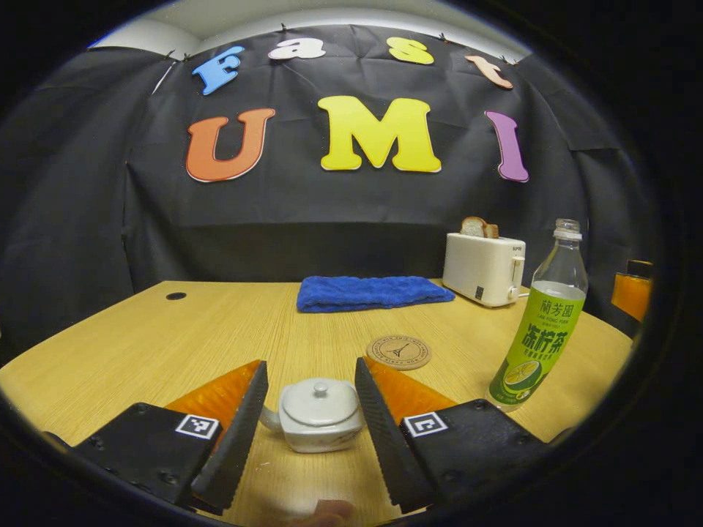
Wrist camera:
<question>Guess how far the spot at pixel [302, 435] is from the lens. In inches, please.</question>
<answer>Roughly 3.7 inches.</answer>
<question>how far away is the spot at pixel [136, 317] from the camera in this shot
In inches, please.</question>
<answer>Roughly 11.6 inches.</answer>
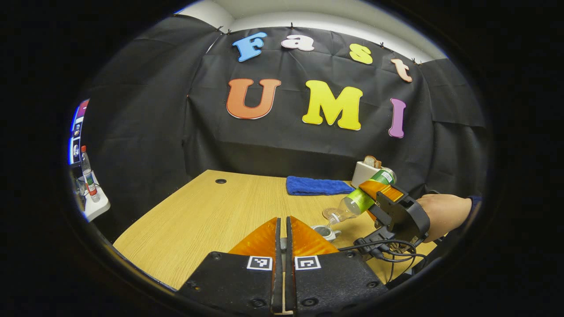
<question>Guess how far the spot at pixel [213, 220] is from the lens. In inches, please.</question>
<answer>Roughly 12.8 inches.</answer>
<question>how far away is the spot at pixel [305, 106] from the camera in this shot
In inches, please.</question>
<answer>Roughly 27.0 inches.</answer>
